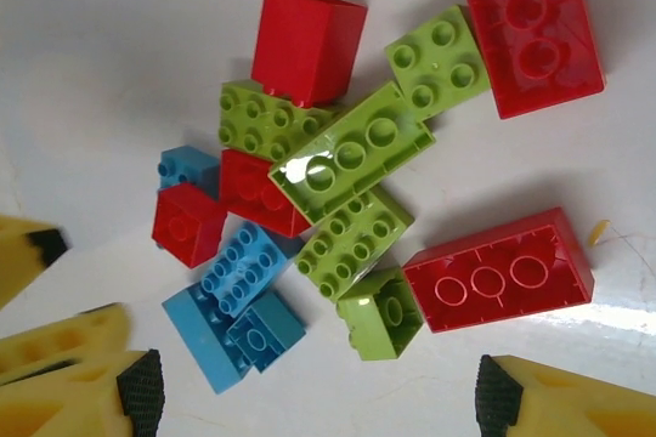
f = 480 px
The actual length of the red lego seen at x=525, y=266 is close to 6.5 centimeters.
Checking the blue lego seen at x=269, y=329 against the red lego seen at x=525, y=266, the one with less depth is the red lego.
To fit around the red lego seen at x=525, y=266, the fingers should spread 3.5 centimeters.
